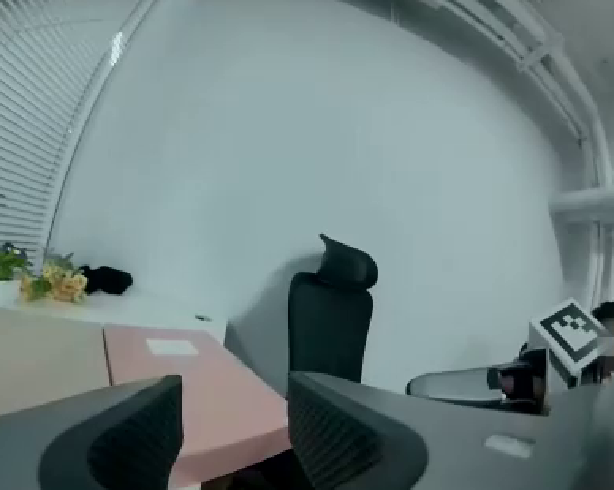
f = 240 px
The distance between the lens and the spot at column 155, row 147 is 82.3 centimetres.
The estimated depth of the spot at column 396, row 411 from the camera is 7.3 centimetres.
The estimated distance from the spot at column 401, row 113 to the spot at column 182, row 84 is 109.2 centimetres.
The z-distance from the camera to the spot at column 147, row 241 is 80.8 centimetres.
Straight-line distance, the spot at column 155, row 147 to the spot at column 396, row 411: 109.6 centimetres.
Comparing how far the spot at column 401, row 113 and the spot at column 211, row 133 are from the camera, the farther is the spot at column 401, row 113.
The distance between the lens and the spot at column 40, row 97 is 31.8 centimetres.
